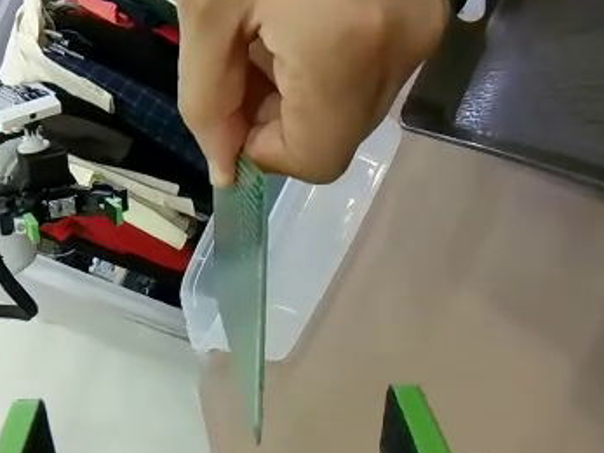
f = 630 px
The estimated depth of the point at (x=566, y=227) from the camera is 0.388 metres.
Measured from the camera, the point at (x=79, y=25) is 1.641 metres away.
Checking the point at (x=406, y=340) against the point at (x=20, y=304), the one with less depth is the point at (x=406, y=340).
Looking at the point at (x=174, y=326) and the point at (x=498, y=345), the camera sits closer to the point at (x=498, y=345).
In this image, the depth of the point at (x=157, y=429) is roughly 1.884 metres.
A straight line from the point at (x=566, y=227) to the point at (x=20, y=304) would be 0.606 metres long.
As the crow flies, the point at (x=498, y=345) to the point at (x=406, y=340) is 0.110 metres.
